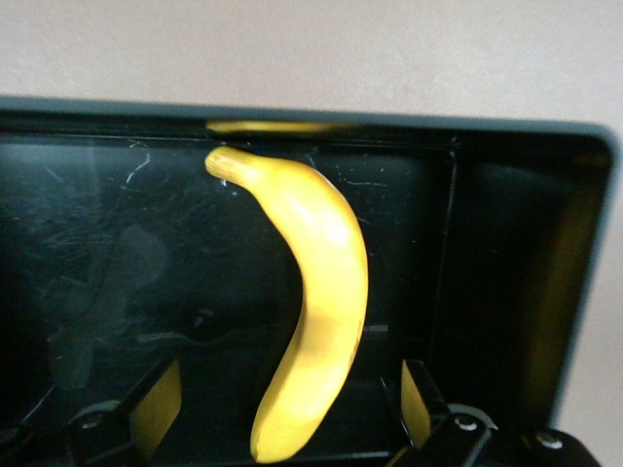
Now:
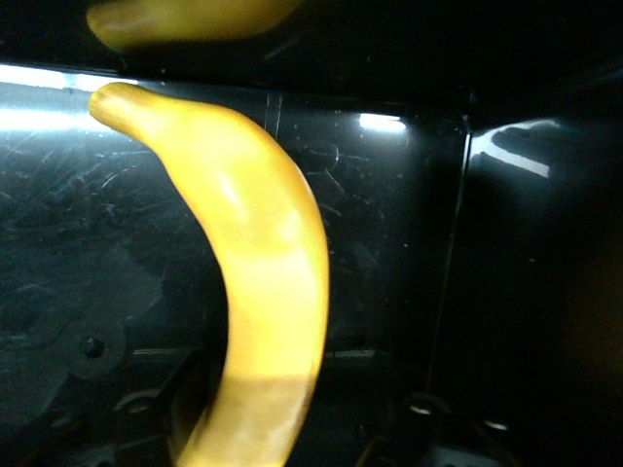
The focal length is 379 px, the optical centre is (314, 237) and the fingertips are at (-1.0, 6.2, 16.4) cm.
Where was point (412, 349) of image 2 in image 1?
[420, 314]
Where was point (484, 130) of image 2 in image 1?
[465, 161]
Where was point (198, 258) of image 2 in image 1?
[274, 259]
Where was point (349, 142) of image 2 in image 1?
[374, 174]
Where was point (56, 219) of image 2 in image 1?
[180, 237]
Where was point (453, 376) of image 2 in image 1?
[448, 330]
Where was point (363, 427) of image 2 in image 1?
[382, 378]
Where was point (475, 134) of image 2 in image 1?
[460, 163]
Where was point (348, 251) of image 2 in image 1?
[375, 247]
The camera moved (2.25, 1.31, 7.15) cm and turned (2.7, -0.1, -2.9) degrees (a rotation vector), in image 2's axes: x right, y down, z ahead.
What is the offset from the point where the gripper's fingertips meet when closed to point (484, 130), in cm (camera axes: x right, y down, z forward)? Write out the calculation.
Same point in image 1: (465, 161)
Lens distortion: small
Without the rotation = (465, 161) rotated by (-2.7, 0.1, 2.9) degrees = (468, 187)
Shift in y = 187 − 130 = 57 px
Pixels from centre = 187 − 237 = -50 px
Depth = (focal length × move down − pixels from centre × move ahead) / shift = (379 × 1.31 − (-50) × 7.15) / 57 = (496.49 − (-357.5)) / 57 = 853.99 / 57 = 15.0 cm
Right of the camera = (x − centre x) × depth / focal length = (484 − 314) × 15.0 / 379 = 6.7 cm
Down from the camera = (y − centre y) × depth / focal length = (130 − 237) × 15.0 / 379 = -4.2 cm
From the fingertips = (right, down, depth) − fingertips = (6.7, -4.2, 15.0) − (-1.0, 6.2, 16.4) = (7.7, -10.4, -1.4) cm
Would the fingertips close on that exact spot? no
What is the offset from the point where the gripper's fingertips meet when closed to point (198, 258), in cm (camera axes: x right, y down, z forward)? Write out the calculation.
Same point in image 1: (274, 259)
Lens distortion: small
Without the rotation = (274, 259) rotated by (-2.7, 0.1, 2.9) degrees = (273, 275)
Shift in x = 273 − 198 = 75 px
Pixels from centre = 273 − 314 = -41 px
Depth = (focal length × move right − pixels from centre × move ahead) / shift = (379 × 2.25 − (-41) × 7.15) / 75 = (852.75 − (-293.15)) / 75 = 1145.9 / 75 = 15.3 cm
Right of the camera = (x − centre x) × depth / focal length = (198 − 314) × 15.3 / 379 = -4.7 cm
Down from the camera = (y − centre y) × depth / focal length = (258 − 237) × 15.3 / 379 = 0.8 cm
From the fingertips = (right, down, depth) − fingertips = (-4.7, 0.8, 15.3) − (-1.0, 6.2, 16.4) = (-3.7, -5.4, -1.1) cm
Would the fingertips close on that exact spot? no
